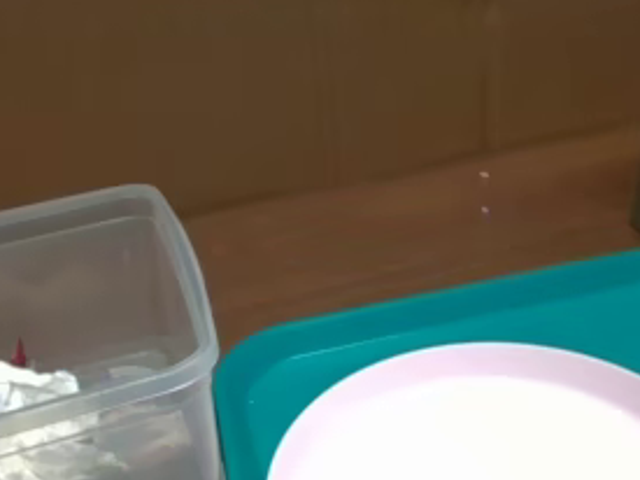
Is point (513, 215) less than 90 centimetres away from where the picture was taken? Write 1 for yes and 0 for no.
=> 1
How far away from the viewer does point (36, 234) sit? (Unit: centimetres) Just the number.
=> 37.2
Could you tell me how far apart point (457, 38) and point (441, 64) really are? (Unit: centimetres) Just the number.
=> 2.3
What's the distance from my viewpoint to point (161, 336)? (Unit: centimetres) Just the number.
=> 41.3
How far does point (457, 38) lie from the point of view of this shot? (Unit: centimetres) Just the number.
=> 61.7
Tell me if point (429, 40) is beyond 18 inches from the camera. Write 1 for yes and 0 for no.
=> 1
